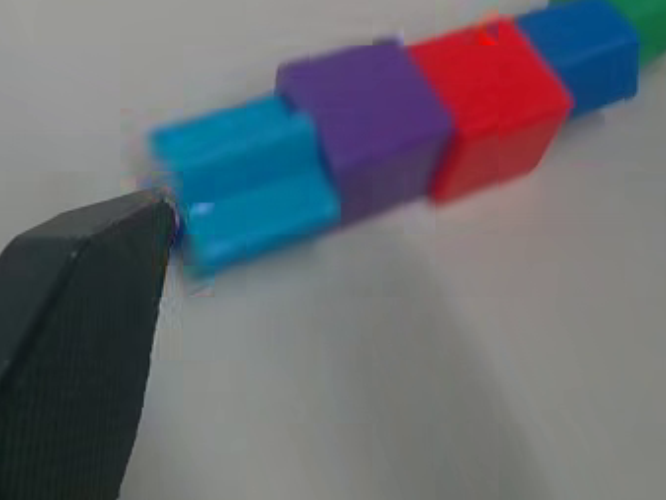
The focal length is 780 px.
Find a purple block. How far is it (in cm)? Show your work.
Position in the image: (383, 125)
Edges: (337, 51), (411, 197)
Span in the image = √((411 - 337)² + (197 - 51)²) = 164 px
Actual span ≈ 3.8 cm
Distance = focal length × actual span / span in the image = 780 × 3.8 / 164 = 18.1 cm
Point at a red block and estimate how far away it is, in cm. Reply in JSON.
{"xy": [505, 101], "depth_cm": 17.7}
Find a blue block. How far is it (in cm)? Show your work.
Position in the image: (278, 213)
Edges: (187, 245), (331, 190)
Span in the image = √((331 - 187)² + (245 - 190)²) = 154 px
Actual span ≈ 3.2 cm
Distance = focal length × actual span / span in the image = 780 × 3.2 / 154 = 16.2 cm
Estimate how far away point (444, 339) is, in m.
0.17
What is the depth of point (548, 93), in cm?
18.0
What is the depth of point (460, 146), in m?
0.17
